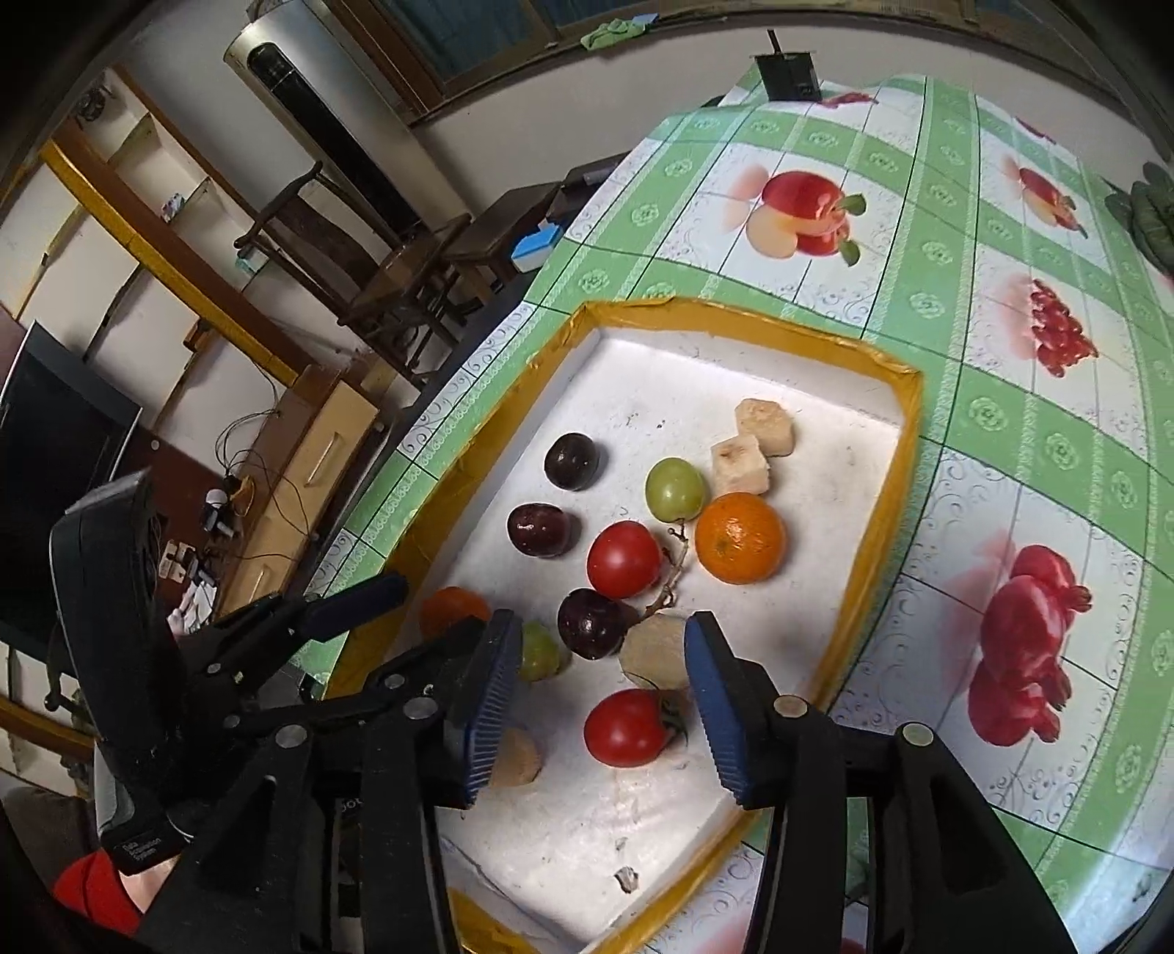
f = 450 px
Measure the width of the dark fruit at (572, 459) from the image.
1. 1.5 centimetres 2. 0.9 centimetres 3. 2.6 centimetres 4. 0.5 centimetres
3. 2.6 centimetres
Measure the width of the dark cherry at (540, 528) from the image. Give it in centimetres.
3.0 centimetres
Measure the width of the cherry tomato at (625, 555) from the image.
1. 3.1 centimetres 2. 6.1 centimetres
1. 3.1 centimetres
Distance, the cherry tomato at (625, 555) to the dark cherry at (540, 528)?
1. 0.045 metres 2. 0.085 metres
1. 0.045 metres
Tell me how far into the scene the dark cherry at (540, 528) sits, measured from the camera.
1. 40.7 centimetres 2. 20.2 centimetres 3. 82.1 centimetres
2. 20.2 centimetres
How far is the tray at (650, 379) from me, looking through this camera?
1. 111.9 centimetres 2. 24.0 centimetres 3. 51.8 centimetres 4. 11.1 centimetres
2. 24.0 centimetres
